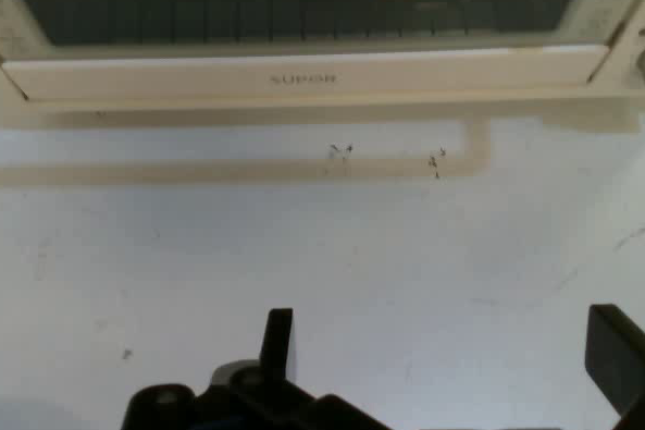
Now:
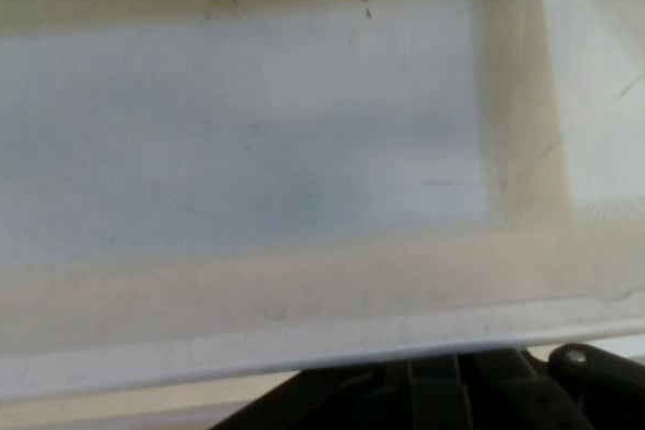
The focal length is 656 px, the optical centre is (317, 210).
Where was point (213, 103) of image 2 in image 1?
[329, 229]
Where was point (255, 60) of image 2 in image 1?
[358, 200]
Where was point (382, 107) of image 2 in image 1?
[446, 240]
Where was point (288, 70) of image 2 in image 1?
[382, 209]
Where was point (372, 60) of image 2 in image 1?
[441, 206]
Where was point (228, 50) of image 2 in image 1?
[341, 192]
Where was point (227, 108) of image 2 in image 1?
[338, 232]
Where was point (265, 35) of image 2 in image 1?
[367, 183]
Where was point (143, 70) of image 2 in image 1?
[281, 202]
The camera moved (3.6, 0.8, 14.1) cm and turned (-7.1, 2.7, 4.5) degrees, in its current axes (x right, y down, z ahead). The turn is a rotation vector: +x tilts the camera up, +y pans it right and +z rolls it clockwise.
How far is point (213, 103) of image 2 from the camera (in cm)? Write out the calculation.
Same point in image 1: (329, 229)
Lens distortion: small
With the camera's turn undone = (329, 229) rotated by (7.1, -2.7, -4.5) degrees = (296, 148)
Parallax in x = 296 - 213 = 83 px
Pixels from centre = 296 - 317 = -21 px
Depth = (focal length * move right - pixels from centre * move ahead) / parallax = (656 * 3.6 - (-21) * 14.1) / 83 = (2361.6 - (-296.1)) / 83 = 2657.7 / 83 = 32.0 cm
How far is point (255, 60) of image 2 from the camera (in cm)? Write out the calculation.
Same point in image 1: (358, 200)
Lens distortion: small
With the camera's turn undone = (358, 200) rotated by (7.1, -2.7, -4.5) degrees = (323, 116)
Parallax in x = 323 - 255 = 68 px
Pixels from centre = 323 - 317 = 6 px
Depth = (focal length * move right - pixels from centre * move ahead) / parallax = (656 * 3.6 - 6 * 14.1) / 68 = (2361.6 - 84.6) / 68 = 2277 / 68 = 33.5 cm
